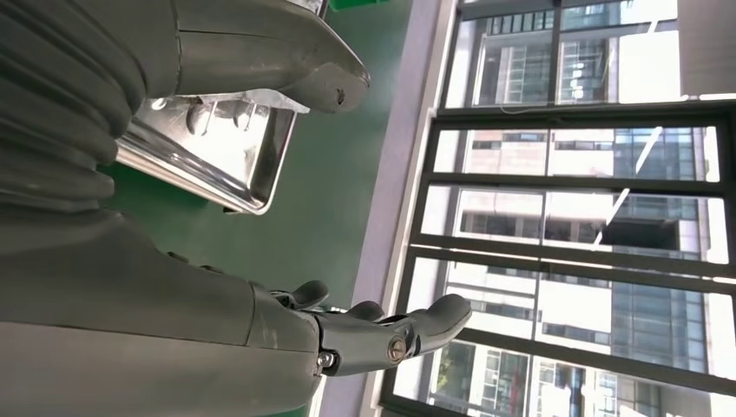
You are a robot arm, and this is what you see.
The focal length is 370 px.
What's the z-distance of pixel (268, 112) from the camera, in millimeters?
345 millimeters.
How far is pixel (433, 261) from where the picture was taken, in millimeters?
2870 millimeters.
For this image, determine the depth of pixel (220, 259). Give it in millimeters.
423 millimeters.
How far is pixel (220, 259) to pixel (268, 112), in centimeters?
18.1 centimeters.
